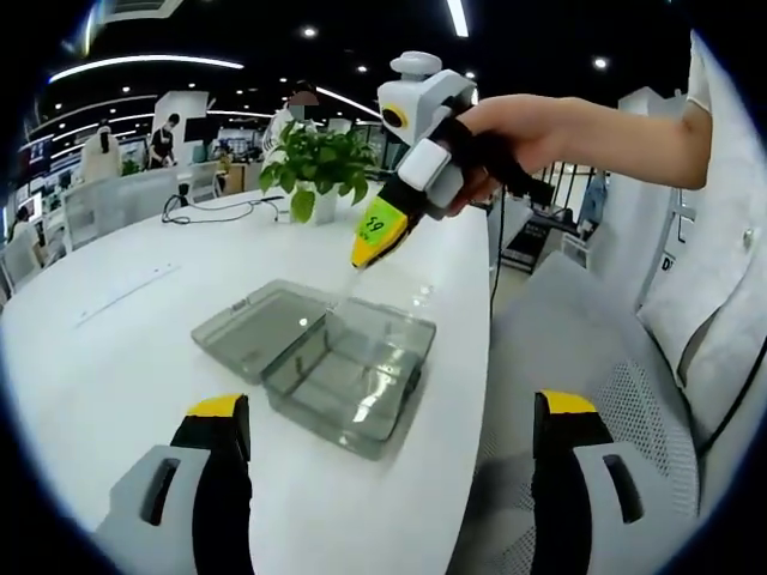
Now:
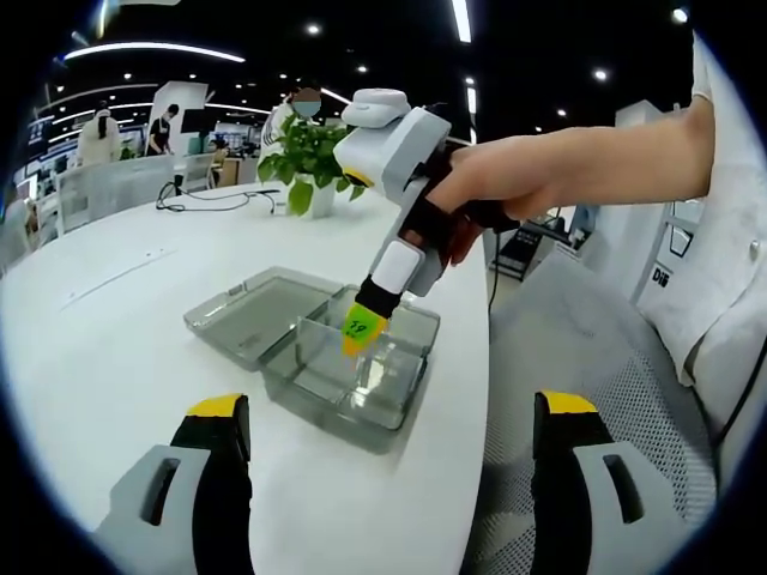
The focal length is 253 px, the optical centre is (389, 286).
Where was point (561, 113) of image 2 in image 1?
hidden
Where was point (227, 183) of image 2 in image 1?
[232, 190]
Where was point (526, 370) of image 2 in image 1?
[524, 376]
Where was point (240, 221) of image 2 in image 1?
[244, 231]
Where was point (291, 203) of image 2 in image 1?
[294, 210]
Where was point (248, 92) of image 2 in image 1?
[250, 98]
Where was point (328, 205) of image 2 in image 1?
[331, 210]
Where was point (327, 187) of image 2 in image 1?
[329, 193]
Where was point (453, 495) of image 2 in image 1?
[443, 501]
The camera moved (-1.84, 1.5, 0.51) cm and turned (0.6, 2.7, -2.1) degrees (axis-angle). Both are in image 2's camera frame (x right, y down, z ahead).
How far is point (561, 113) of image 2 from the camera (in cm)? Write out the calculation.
Match in image 1: hidden, so can't triangulate
Estimated depth ≈ 271.9 cm
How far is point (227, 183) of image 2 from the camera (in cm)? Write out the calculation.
Match in image 1: (232, 190)
Lens distortion: too large to triangulate
Estimated depth ≈ 350.3 cm
